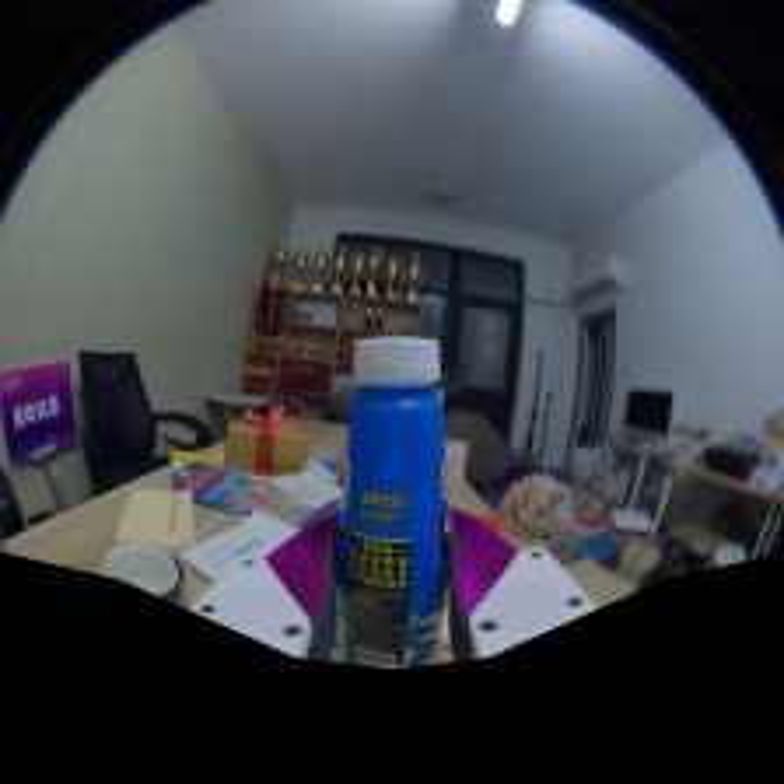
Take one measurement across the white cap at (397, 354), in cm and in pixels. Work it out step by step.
Physical size ≈ 1.6 cm
Endpoints: (397, 337), (397, 386)
Size in pixels = 386 - 337 = 49 px
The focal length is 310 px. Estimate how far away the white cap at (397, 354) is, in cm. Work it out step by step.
Depth = focal length × physical size / size in pixels = 310 × 1.6 / 49 = 10.1 cm
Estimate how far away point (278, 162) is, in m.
2.248
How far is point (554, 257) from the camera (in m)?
3.382
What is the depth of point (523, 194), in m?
2.465
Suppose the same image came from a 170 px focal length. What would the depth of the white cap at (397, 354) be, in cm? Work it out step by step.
Depth = focal length × physical size / size in pixels = 170 × 1.6 / 49 = 5.6 cm
